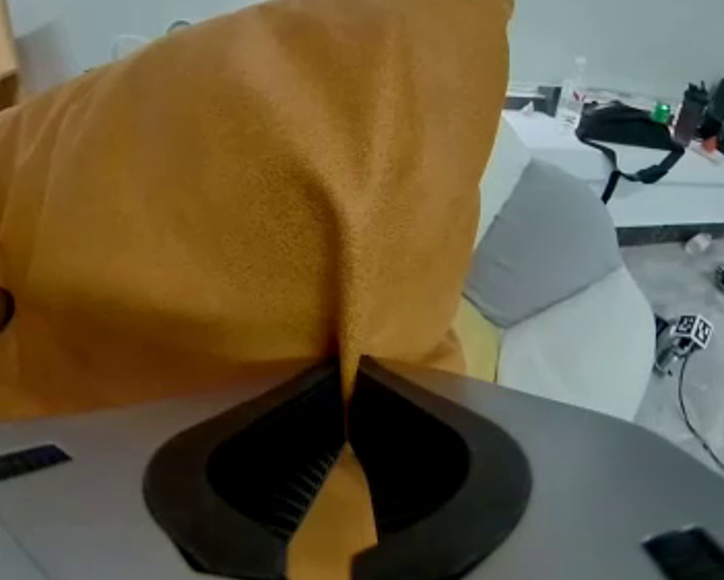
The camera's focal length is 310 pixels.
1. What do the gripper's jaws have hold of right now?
They are pinching a piece of soft orange-brown fabric that looks like a cushion.
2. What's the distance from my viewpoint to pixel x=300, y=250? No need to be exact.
4 in
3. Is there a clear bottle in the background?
Yes, there is.
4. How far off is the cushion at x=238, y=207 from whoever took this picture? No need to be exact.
4 in
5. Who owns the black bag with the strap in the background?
I can't tell from the photo.
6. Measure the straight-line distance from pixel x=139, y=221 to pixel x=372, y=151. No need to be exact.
3 in
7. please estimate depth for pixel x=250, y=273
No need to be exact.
4 in
